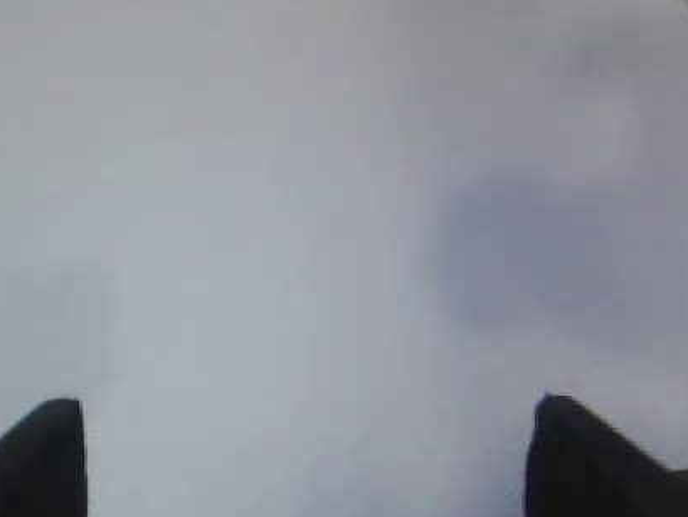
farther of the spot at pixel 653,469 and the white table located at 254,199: the white table located at 254,199
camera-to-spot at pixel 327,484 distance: 0.35m
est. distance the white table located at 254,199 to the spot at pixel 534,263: 0.13m
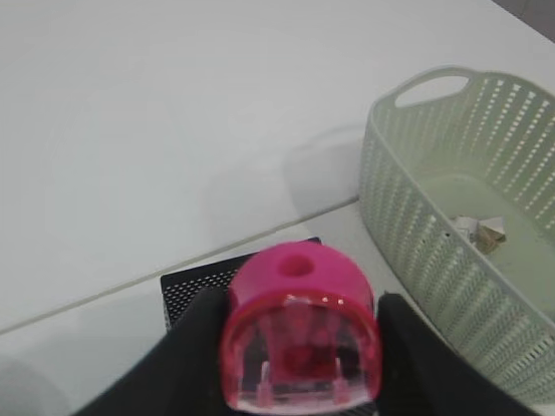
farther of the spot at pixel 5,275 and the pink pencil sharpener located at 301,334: the spot at pixel 5,275
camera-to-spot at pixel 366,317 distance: 0.10m
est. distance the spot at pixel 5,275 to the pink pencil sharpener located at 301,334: 0.27m
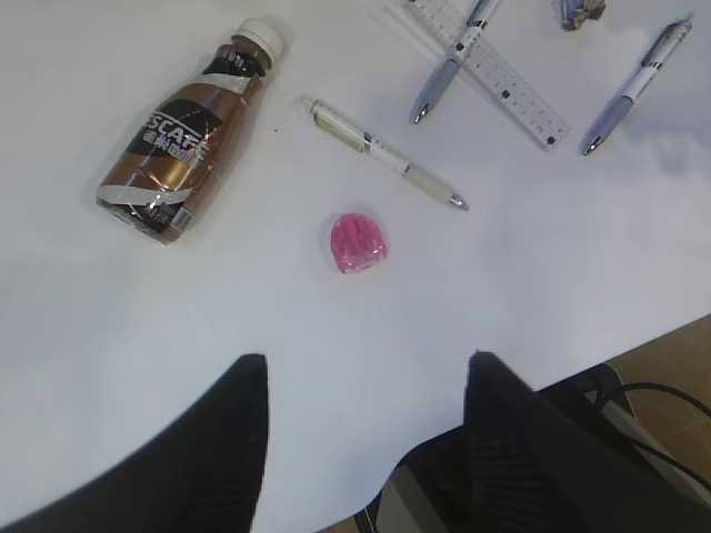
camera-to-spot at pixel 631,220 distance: 0.42m
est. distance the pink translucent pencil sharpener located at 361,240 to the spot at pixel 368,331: 0.07m
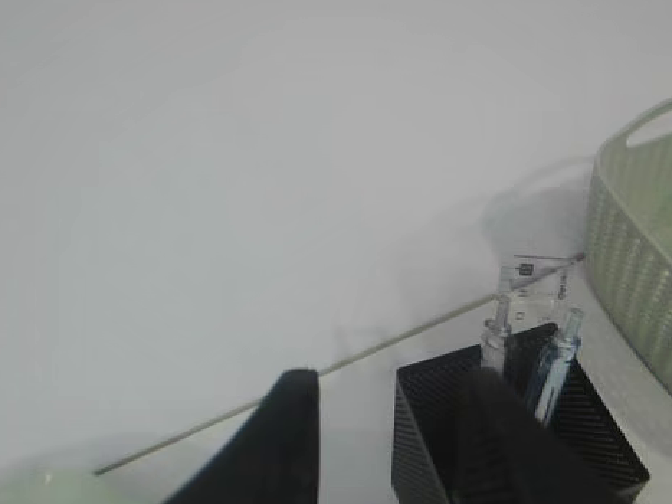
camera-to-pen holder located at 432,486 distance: 0.27m
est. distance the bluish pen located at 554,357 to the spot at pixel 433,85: 0.34m
